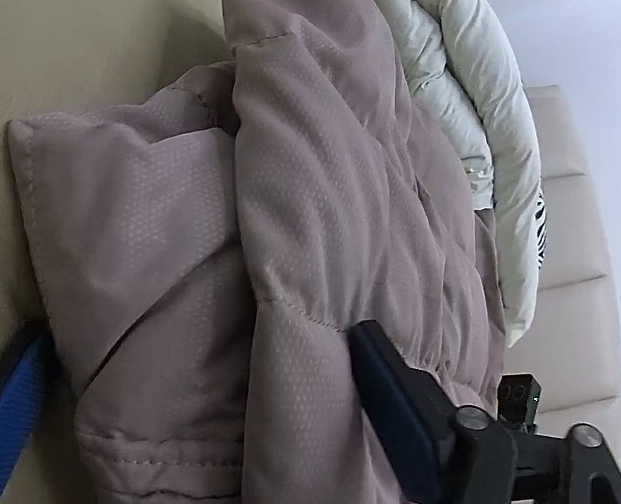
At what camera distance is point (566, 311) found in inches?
59.15

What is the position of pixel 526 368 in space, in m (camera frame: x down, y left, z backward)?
(0.431, -0.820, -1.472)

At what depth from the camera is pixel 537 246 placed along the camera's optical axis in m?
0.853

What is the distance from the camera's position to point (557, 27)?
1921mm

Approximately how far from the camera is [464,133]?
828 millimetres

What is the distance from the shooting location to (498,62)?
790 millimetres

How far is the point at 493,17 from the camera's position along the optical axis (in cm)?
78.6

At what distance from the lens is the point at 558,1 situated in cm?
181.6

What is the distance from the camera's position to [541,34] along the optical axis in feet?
6.457

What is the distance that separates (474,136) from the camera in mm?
829

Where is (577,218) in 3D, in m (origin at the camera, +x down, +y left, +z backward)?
(-0.109, -1.142, -1.620)

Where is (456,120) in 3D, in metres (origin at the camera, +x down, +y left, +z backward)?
(-0.250, -0.302, -0.825)
